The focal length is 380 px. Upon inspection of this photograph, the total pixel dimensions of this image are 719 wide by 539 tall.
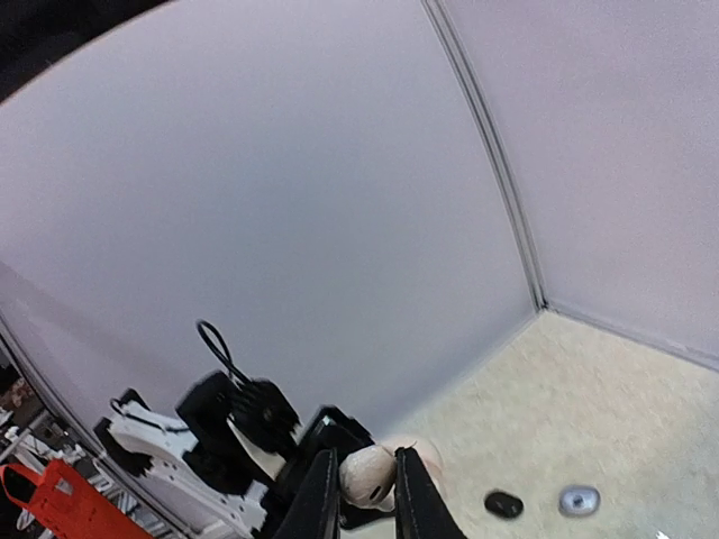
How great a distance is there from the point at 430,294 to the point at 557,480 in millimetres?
446

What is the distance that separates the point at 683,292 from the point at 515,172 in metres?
0.437

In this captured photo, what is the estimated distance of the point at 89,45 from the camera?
1.499 feet

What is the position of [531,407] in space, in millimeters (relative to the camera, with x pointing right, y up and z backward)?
(323, -263, -644)

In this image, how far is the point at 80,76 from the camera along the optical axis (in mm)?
464

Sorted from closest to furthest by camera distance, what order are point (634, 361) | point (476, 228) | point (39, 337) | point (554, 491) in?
point (554, 491) < point (39, 337) < point (634, 361) < point (476, 228)

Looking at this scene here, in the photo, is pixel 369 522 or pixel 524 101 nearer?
pixel 369 522

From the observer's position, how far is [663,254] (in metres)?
0.527

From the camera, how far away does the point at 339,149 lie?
668 mm

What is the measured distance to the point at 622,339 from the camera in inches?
25.82

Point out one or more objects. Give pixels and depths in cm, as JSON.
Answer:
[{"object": "small pale earbud", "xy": [370, 475], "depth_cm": 8.2}]

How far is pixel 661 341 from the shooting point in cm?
59.3

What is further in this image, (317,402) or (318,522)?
(317,402)

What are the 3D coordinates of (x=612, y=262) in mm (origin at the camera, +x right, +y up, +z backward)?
(501, 11, -650)

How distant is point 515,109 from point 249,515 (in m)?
0.859

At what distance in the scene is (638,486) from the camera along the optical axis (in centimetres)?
39.5

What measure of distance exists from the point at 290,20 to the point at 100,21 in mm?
1624

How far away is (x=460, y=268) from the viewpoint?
2.663ft
